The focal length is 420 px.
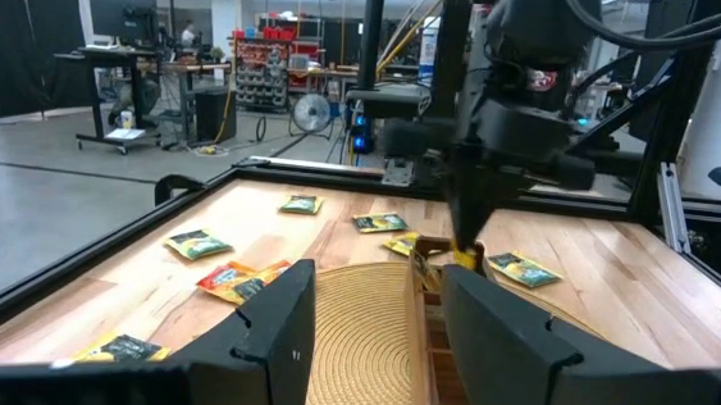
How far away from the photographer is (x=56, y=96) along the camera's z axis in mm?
3739

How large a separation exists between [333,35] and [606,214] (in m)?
4.081

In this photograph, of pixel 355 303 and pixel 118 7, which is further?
pixel 118 7

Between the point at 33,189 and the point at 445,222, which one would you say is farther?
the point at 33,189

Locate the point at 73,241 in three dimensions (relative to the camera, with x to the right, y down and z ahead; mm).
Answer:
(-1393, 189, 1949)

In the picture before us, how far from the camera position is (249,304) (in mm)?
77

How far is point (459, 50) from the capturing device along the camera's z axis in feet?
2.041

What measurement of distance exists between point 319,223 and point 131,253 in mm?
240

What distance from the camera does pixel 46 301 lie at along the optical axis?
1.256 feet

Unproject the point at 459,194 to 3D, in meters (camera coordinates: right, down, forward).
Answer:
(0.088, -0.007, 0.374)

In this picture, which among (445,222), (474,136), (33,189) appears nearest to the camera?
(474,136)

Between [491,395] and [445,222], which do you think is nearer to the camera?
[491,395]

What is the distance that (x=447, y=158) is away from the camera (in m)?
0.386

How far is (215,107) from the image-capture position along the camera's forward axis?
3.589 m

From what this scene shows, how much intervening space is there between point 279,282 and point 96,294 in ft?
1.327

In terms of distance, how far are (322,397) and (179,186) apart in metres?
0.479

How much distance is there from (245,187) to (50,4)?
13.623 ft

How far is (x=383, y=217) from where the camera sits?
2.005ft

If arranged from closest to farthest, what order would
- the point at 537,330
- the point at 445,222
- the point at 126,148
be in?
the point at 537,330, the point at 445,222, the point at 126,148

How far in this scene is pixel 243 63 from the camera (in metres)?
4.238

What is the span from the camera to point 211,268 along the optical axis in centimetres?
46.1

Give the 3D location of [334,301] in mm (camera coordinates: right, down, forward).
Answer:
(-26, 100, 418)

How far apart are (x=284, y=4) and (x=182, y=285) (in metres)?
4.587
